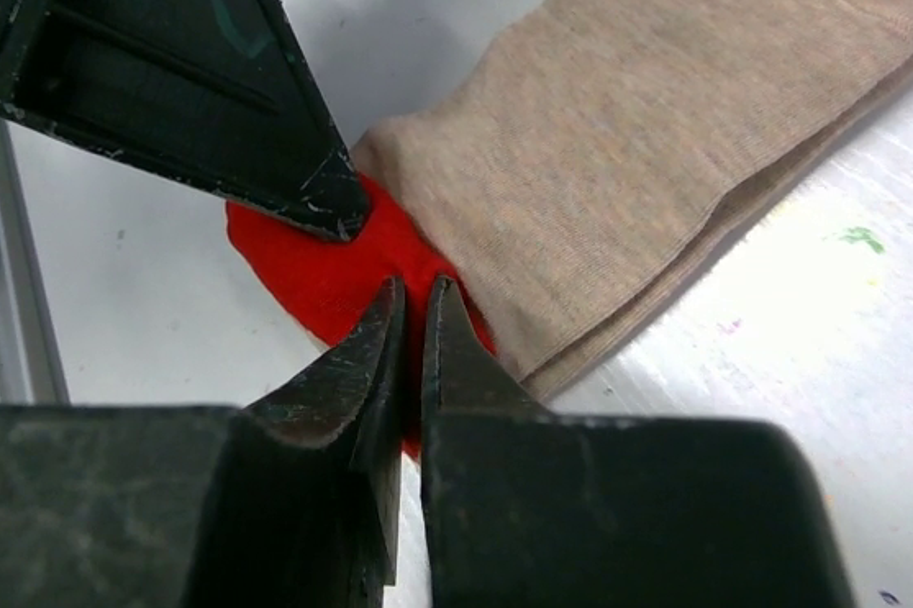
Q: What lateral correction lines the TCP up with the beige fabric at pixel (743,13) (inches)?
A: Roughly 2.9 in to the right.
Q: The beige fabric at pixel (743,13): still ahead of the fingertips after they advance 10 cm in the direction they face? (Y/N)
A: N
